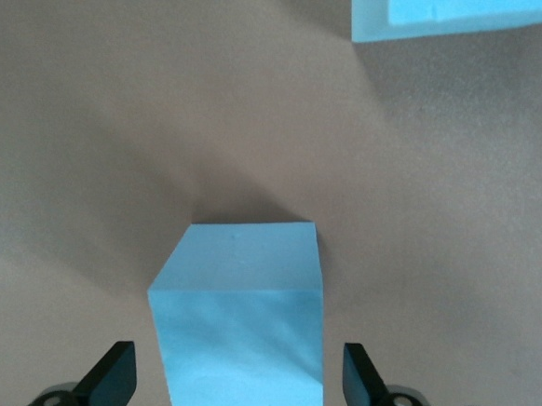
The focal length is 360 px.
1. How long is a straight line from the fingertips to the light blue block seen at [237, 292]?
62 mm
